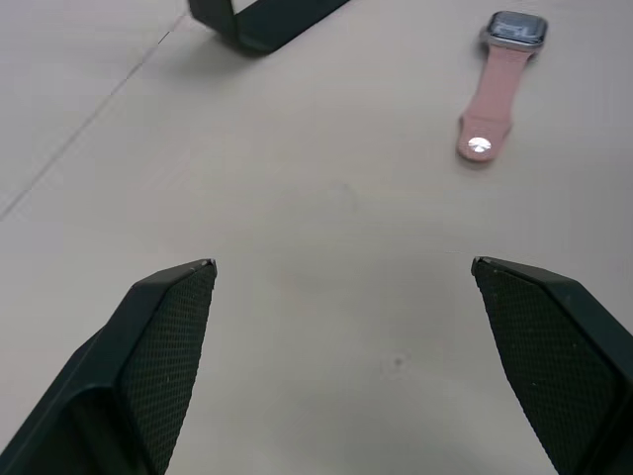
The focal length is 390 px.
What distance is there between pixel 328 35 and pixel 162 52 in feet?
0.394

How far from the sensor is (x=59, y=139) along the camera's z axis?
0.795 feet

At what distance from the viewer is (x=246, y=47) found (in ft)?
0.845

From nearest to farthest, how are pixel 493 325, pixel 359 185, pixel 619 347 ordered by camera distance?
pixel 619 347, pixel 493 325, pixel 359 185

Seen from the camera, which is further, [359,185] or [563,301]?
[359,185]

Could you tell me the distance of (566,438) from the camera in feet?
0.219

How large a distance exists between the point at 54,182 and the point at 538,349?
0.825 ft

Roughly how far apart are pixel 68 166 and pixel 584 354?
0.856 feet

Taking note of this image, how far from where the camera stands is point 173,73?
0.264 meters

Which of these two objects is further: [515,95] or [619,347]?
[515,95]

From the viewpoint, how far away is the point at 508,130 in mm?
206

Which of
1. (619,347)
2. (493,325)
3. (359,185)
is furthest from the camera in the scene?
(359,185)

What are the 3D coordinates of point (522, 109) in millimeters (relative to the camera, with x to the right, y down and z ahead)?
(116, -73, 213)

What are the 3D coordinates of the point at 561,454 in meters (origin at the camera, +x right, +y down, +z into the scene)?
(0.044, 0.038, 0.068)

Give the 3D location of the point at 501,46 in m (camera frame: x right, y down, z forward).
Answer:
(0.116, -0.120, 0.237)

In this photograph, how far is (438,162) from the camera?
0.654 ft

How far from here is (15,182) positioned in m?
0.227

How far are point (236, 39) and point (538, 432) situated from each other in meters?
0.267

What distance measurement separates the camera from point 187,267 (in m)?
0.089

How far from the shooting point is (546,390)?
7.2 cm

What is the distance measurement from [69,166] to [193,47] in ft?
0.396

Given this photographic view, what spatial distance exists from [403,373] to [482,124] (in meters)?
0.158

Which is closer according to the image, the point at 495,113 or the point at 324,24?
the point at 495,113
